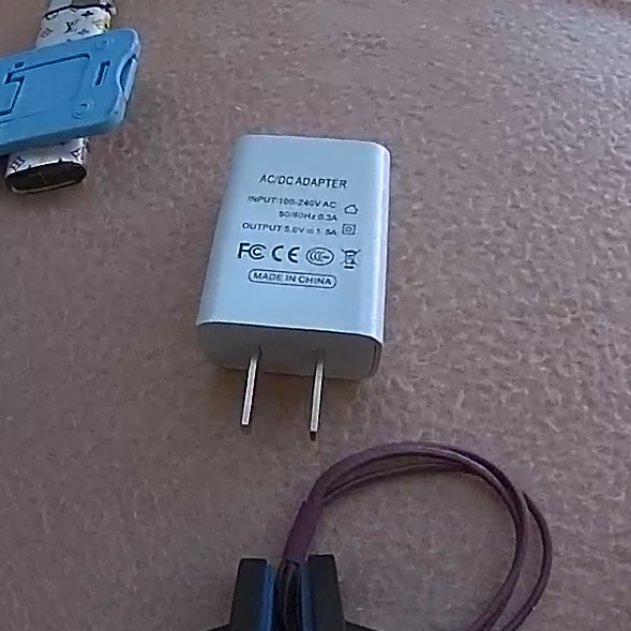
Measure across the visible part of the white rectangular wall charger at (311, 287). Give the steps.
Physical span: about 3.4 cm
Edge pixels: (204, 279), (385, 293)
Span in the image = sqrt((385 - 204)^2 + (293 - 279)^2) = 182 px
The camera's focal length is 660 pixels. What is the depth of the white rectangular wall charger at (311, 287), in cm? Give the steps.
Depth = focal length * physical span / span in the image = 660 * 3.4 / 182 = 12.3 cm
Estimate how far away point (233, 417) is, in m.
0.14
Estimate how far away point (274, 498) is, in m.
0.13
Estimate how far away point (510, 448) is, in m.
0.13
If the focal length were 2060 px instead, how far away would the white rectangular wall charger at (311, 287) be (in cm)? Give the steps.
Depth = focal length * physical span / span in the image = 2060 * 3.4 / 182 = 38.5 cm
